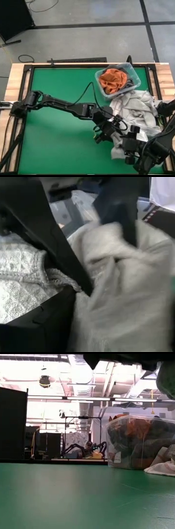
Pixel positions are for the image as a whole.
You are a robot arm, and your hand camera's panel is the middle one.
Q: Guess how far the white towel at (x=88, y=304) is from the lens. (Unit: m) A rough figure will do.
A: 0.09 metres
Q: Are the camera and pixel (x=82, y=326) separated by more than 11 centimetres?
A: no
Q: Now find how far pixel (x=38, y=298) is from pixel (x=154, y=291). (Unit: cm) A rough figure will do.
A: 7 centimetres
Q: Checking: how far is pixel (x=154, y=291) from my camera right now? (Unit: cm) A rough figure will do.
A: 9 centimetres
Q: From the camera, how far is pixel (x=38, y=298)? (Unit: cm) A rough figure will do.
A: 10 centimetres
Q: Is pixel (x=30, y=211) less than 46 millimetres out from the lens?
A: no
